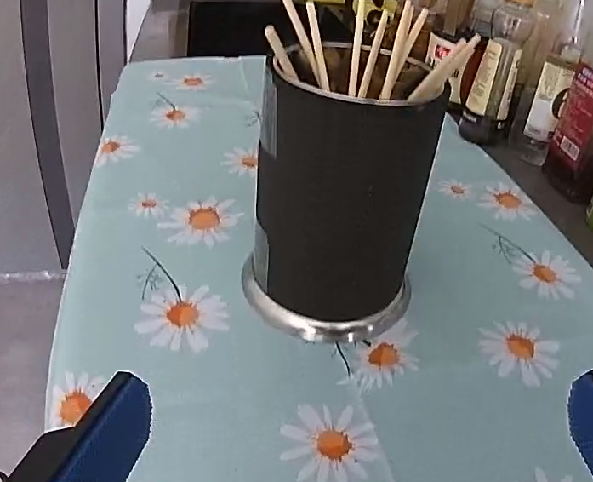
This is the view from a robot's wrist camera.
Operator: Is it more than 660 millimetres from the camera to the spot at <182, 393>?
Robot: Nope.
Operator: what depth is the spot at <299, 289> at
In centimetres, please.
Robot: 32.7 centimetres.
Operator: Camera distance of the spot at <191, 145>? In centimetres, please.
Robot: 52.5 centimetres.
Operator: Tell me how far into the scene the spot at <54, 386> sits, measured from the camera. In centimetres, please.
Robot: 28.8 centimetres.
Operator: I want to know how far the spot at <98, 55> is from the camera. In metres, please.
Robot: 1.171 metres.
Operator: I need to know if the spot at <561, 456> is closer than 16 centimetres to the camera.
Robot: Nope.
